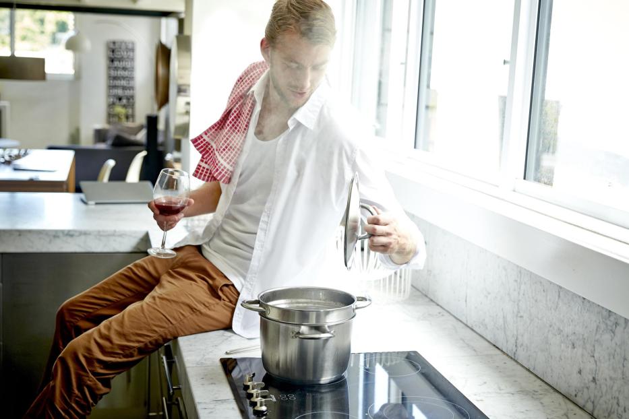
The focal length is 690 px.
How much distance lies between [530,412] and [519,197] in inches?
24.2

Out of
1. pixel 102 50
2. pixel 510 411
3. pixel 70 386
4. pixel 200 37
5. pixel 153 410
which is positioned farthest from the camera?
pixel 102 50

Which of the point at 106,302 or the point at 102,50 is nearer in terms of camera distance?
the point at 106,302

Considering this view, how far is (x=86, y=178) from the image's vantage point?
8.87 metres

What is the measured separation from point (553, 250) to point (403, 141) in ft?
4.48

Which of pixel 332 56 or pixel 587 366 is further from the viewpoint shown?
pixel 332 56

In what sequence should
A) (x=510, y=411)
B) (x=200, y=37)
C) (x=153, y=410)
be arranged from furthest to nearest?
(x=200, y=37) → (x=153, y=410) → (x=510, y=411)

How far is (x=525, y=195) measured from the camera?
6.09 feet

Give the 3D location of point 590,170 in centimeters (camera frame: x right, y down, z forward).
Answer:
(64, -9, 160)

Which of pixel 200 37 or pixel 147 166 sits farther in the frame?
pixel 147 166

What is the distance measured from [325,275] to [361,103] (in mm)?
1619

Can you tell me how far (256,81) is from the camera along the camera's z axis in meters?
2.09

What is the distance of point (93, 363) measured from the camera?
1.72m

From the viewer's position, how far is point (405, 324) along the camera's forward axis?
6.63 ft

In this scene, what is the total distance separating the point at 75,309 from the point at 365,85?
182 cm

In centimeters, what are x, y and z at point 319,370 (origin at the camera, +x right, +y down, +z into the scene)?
(1, 34, 145)

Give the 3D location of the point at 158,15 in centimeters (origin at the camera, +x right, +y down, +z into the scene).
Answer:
(-210, -260, 924)

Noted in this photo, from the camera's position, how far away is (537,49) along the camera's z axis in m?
1.82

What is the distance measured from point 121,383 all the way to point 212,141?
1104mm

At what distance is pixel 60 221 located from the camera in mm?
2641

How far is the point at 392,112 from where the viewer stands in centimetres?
290

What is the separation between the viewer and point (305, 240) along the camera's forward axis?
185cm

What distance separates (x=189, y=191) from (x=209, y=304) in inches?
12.7
